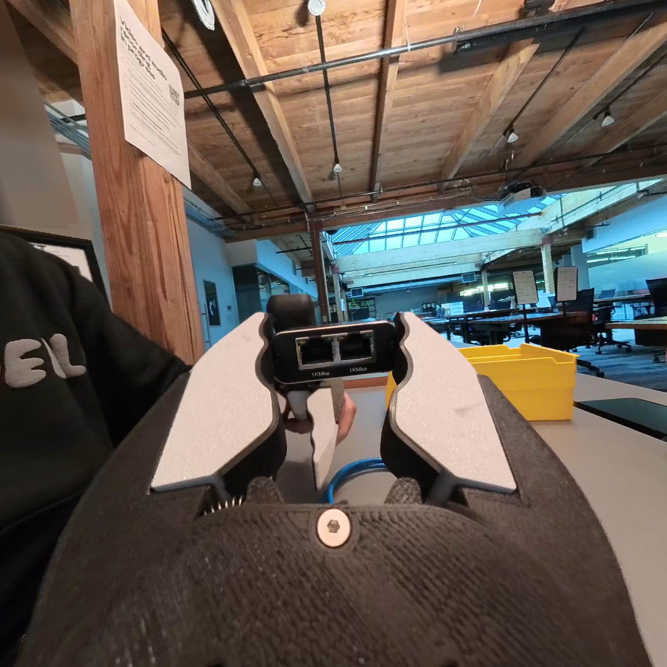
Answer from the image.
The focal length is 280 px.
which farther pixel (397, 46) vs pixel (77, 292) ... pixel (397, 46)
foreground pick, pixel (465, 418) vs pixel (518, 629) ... pixel (518, 629)
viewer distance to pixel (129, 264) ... 82.1 centimetres
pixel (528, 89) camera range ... 334.3 centimetres
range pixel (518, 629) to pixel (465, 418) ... 4.2 centimetres
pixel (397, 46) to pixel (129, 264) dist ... 289.1 centimetres
